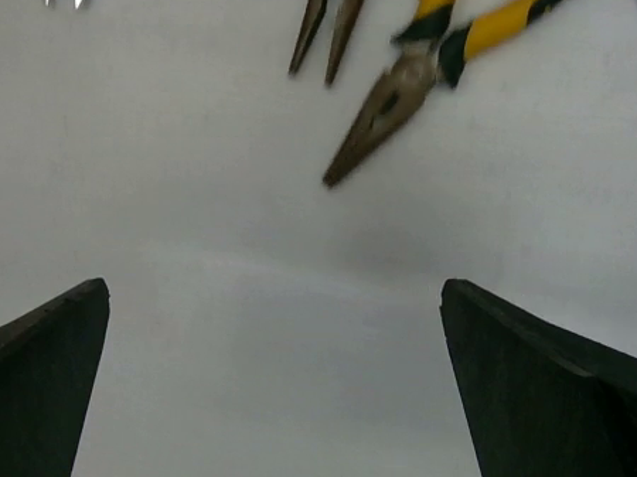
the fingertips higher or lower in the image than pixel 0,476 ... higher
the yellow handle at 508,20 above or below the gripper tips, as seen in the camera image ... above
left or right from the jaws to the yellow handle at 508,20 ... right
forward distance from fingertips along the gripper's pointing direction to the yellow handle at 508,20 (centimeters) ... 12
